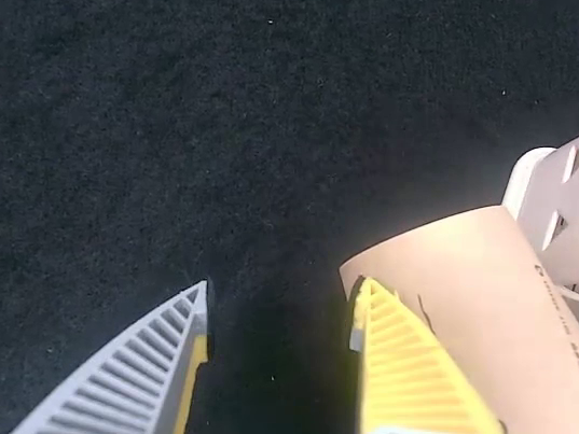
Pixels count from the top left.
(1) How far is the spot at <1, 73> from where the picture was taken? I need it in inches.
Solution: ~6.7 inches
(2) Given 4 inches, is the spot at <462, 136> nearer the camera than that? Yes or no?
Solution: no
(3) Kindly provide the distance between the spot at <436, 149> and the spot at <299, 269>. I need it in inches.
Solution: ~3.0 inches
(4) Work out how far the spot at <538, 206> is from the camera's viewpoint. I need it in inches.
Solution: ~7.2 inches
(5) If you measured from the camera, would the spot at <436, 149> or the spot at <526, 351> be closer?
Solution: the spot at <526, 351>
